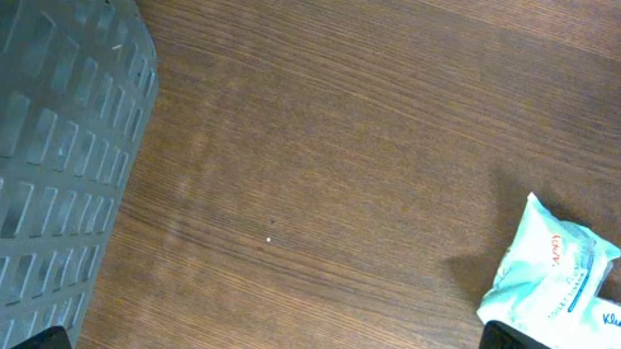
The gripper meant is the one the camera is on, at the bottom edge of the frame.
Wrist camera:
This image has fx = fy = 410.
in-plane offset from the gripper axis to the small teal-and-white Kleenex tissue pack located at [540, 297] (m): right: 0.194 / down: 0.125
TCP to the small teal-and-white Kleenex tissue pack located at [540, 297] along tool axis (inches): 6.7
